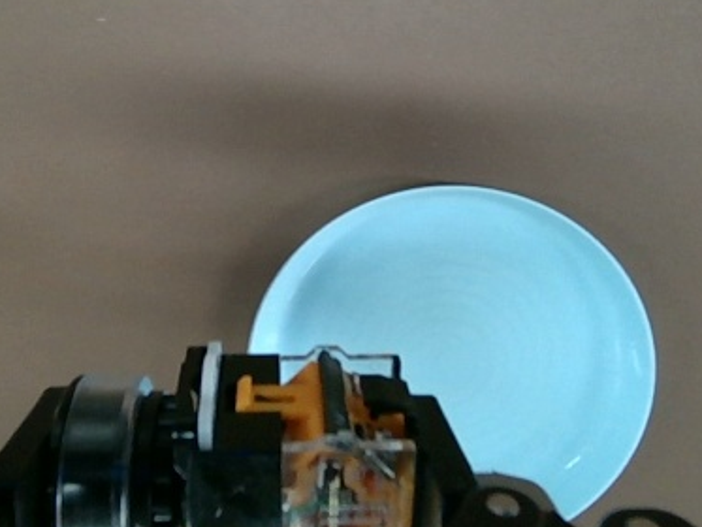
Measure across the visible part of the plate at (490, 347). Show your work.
True size ≈ 17.5 cm
Edges: (314, 233), (650, 412)
Size in pixels = √((650 − 314)² + (412 − 233)²) = 381 px
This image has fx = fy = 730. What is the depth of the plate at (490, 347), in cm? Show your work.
Depth = focal length × true size ÷ size in pixels = 730 × 17.5 ÷ 381 = 33.5 cm
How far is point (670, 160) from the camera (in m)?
0.33
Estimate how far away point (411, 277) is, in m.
0.34
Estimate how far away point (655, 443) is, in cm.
35.5
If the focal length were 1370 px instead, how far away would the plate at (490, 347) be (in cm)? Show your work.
Depth = focal length × true size ÷ size in pixels = 1370 × 17.5 ÷ 381 = 62.9 cm
